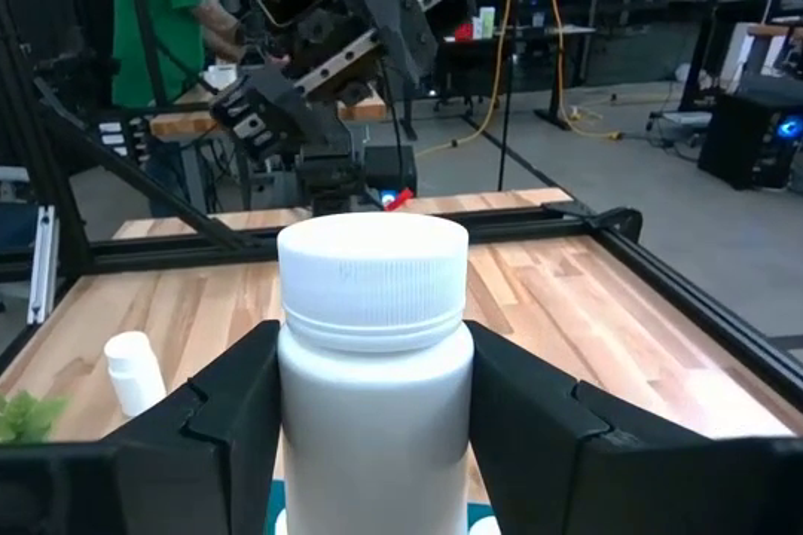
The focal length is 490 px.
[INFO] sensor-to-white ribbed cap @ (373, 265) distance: 3 inches.
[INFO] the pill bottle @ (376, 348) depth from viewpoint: 3 inches.
